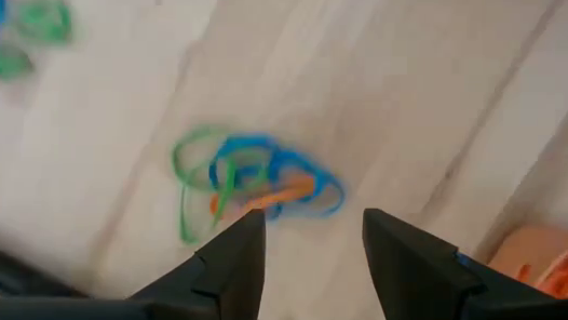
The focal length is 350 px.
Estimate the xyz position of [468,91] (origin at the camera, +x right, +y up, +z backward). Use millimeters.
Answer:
(118, 44, -226)

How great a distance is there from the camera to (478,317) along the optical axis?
5.4 centimetres

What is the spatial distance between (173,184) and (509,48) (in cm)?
24.0

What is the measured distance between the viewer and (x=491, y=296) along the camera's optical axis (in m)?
0.057

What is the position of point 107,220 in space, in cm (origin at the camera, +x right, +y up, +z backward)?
(-13.2, -4.5, -25.9)

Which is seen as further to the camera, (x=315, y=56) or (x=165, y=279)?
(x=315, y=56)

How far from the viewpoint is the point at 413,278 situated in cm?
7.4

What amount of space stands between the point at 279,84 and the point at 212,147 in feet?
0.207

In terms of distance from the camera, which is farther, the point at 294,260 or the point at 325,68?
the point at 294,260

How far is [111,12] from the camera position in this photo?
0.236m

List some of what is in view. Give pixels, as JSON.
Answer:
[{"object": "mixed rubber bands", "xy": [252, 185]}]

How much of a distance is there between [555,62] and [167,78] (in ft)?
0.821

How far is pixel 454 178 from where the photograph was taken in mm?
235

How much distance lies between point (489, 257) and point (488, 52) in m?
0.138

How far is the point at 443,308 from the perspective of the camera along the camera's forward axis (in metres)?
0.063

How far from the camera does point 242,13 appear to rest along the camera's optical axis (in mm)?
230

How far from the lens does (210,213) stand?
24.8 centimetres
